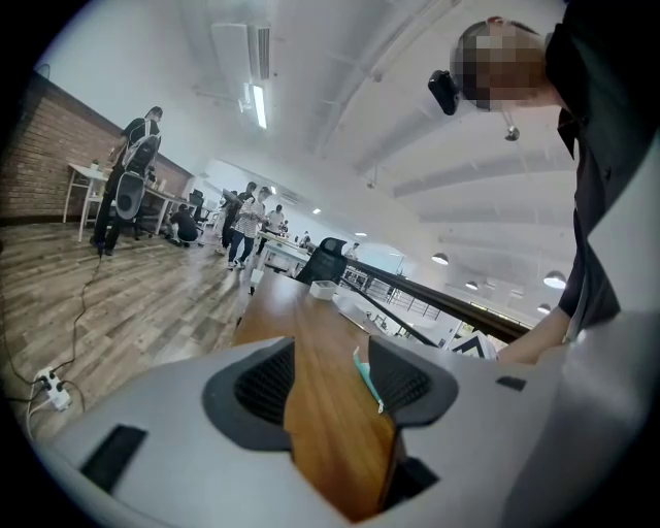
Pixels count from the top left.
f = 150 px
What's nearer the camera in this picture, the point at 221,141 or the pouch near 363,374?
The pouch near 363,374 is closer.
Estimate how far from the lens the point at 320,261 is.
About 1.53 m.
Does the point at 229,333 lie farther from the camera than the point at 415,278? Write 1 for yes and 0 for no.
0
